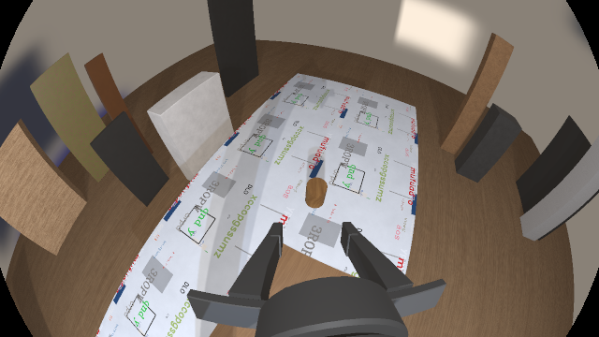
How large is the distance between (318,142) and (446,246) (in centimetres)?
142.9

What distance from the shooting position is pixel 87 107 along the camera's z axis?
1090 mm

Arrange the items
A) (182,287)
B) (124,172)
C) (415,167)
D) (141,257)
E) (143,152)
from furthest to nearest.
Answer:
(143,152) → (124,172) → (415,167) → (141,257) → (182,287)

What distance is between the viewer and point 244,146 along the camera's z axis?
0.591m

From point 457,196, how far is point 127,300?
7.477 feet

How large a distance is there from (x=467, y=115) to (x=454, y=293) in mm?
1638

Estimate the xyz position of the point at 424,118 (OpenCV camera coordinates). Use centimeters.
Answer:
(167.0, -66.9, 219.7)

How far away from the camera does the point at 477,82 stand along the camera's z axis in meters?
1.145

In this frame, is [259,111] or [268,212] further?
[259,111]

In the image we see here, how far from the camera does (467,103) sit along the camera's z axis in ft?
4.393

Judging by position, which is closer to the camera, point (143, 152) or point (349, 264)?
point (349, 264)

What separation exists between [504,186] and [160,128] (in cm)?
355.3

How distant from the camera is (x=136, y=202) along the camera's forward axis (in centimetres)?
135.4

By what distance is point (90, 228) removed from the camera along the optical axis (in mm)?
1104

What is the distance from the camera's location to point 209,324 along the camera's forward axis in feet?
0.928

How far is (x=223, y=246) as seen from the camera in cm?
39.7

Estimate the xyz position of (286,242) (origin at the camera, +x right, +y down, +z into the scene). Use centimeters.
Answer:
(-2.8, 16.4, 41.0)

